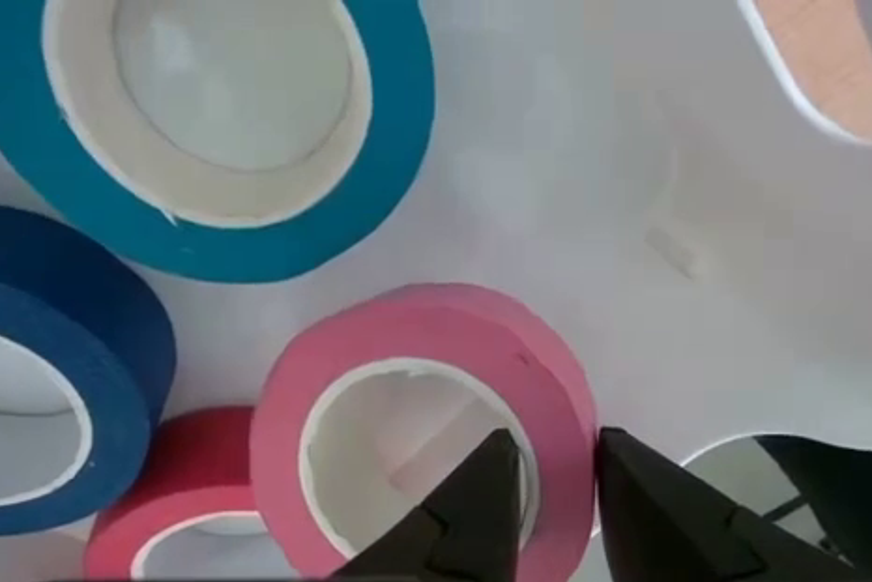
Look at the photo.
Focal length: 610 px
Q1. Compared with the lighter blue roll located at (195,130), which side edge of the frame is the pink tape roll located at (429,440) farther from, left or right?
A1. left

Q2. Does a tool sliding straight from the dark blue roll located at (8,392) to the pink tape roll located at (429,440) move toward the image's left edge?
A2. no

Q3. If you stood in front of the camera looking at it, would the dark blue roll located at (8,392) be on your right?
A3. yes

